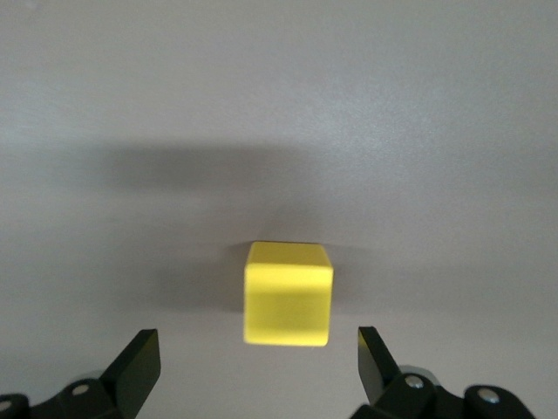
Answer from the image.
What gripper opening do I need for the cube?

around 5.0 cm

